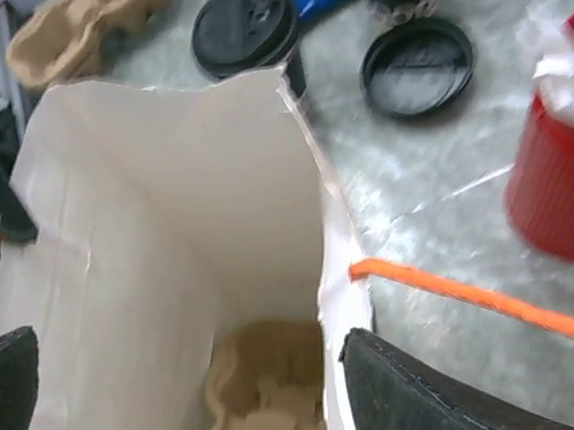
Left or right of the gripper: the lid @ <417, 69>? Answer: Right.
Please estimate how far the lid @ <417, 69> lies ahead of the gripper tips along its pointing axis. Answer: 355 millimeters.
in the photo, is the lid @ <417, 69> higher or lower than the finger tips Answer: Higher.
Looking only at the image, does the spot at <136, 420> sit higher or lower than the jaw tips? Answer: Lower.
